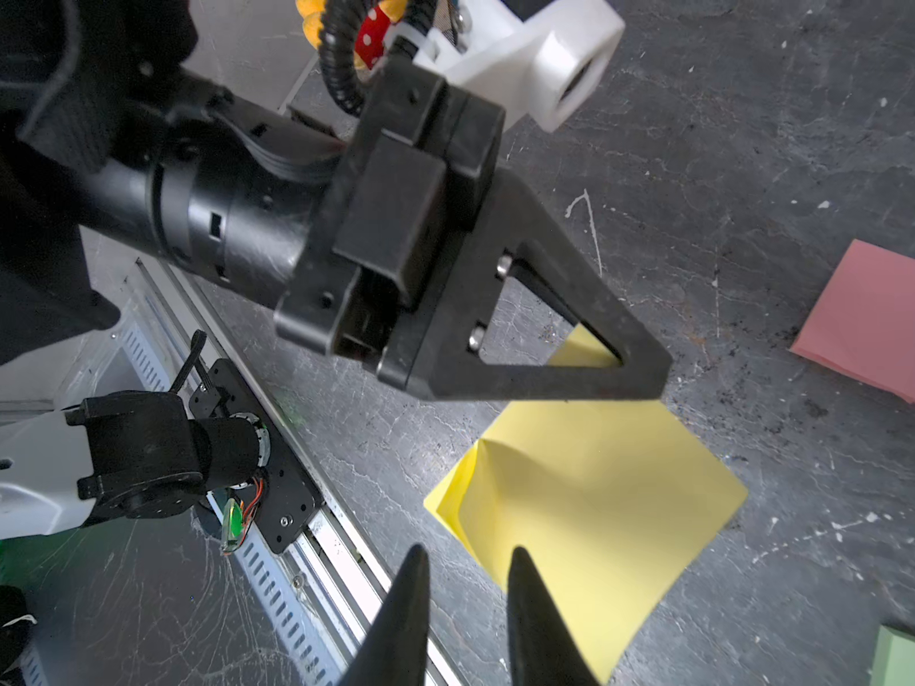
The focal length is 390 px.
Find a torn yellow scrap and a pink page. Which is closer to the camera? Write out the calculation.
Torn yellow scrap: pixel (589, 482), depth ≈ 12.7 cm
Pink page: pixel (901, 320), depth ≈ 23.1 cm
Compare the depths: 12.7 < 23.1
Answer: torn yellow scrap
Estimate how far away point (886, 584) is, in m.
0.225
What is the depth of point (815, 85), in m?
0.264
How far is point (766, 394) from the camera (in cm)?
25.5
